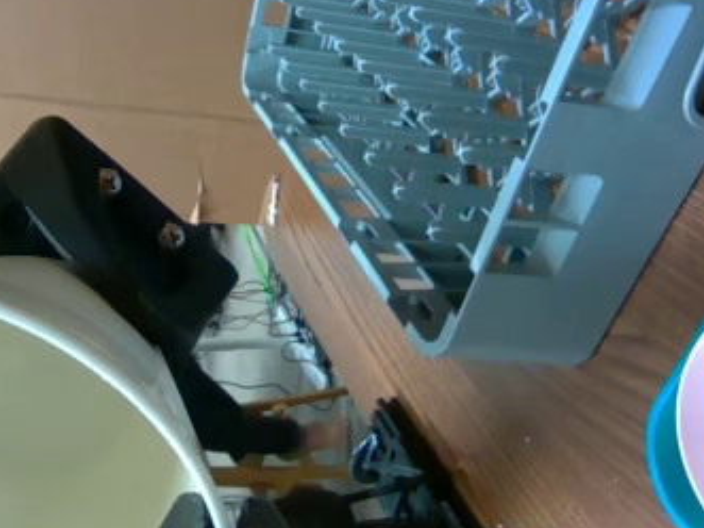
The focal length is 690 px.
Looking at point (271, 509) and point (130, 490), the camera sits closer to point (271, 509).
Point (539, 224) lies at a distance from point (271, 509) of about 31.5 centimeters.
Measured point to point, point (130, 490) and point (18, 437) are 2.3 centimeters apart.
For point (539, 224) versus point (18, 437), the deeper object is point (539, 224).
